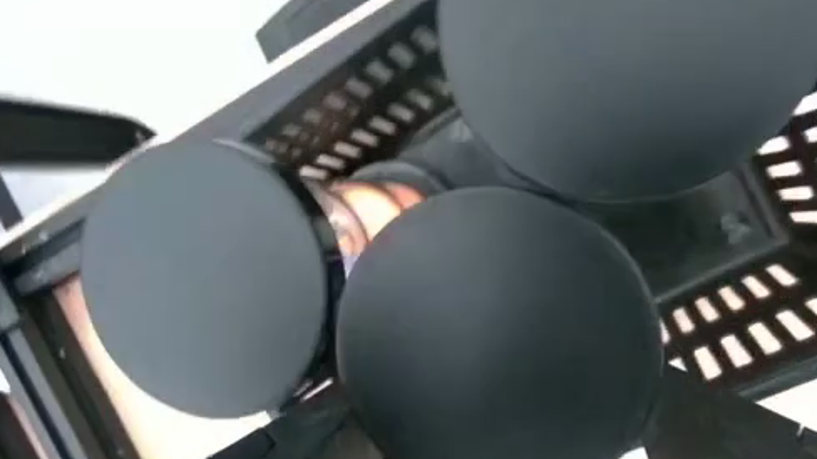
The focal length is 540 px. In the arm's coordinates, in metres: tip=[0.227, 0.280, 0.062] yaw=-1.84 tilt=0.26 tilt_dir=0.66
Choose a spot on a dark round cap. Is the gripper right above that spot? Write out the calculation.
Dark round cap: pixel (499, 345)
Spot straight below the gripper: (508, 376)
Offset right in the picture ≈ 0.003 m
Offset up in the picture ≈ 0.016 m
Picture right, in the arm's axes = (cos(yaw), sin(yaw)) = (cos(-1.84), sin(-1.84)) = (-0.266, -0.964)
Picture up, in the arm's axes = (-sin(yaw), cos(yaw)) = (0.964, -0.266)
Move = offset right · picture right + offset up · picture up = 0.003 · (-0.266, -0.964) + 0.016 · (0.964, -0.266) = (0.015, -0.007) m
Target = tip + move = (0.227, 0.280) + (0.015, -0.007) = (0.242, 0.273) m
Distance to move = √(0.015² + (-0.007)²) = 0.017 m
Lined up (within 0.02 m)? 0.017 < 0.02, so yes
